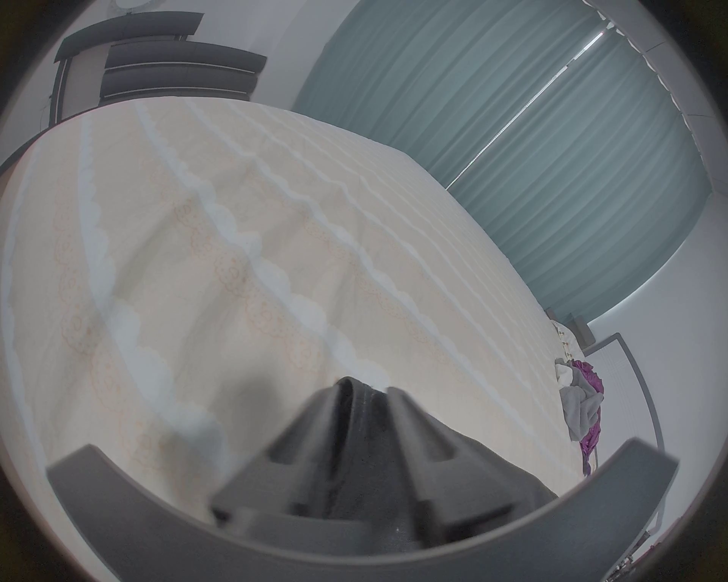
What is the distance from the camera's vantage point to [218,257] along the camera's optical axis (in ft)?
0.299

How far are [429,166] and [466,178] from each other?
287 millimetres

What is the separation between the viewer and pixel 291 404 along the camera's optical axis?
77mm

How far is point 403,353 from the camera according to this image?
132 mm

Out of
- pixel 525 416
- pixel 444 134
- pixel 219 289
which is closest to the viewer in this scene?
pixel 219 289

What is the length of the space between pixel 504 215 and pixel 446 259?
4.383 feet

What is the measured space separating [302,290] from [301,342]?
0.105 ft

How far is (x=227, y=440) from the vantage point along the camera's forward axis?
0.054 metres

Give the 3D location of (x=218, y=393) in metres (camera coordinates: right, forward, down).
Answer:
(-0.058, 0.062, 0.041)

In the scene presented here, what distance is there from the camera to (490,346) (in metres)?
0.220

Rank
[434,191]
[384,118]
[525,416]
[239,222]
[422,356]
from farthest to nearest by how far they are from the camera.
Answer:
[384,118], [434,191], [525,416], [422,356], [239,222]

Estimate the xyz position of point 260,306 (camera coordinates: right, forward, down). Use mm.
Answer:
(-52, 93, 8)

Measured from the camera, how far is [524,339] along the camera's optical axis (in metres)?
0.342

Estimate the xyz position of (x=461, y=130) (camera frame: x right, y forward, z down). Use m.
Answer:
(0.667, 1.019, -1.098)

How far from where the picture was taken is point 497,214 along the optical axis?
118.9cm

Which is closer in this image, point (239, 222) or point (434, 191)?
point (239, 222)

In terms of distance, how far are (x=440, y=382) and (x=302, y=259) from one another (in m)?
0.135

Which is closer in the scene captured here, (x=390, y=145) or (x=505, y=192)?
(x=505, y=192)

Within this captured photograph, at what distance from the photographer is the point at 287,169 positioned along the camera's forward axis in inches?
7.03

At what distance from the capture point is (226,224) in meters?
0.104

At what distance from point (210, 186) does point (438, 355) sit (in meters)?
0.219

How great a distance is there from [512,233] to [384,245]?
1.509 meters

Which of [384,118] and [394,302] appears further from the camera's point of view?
[384,118]
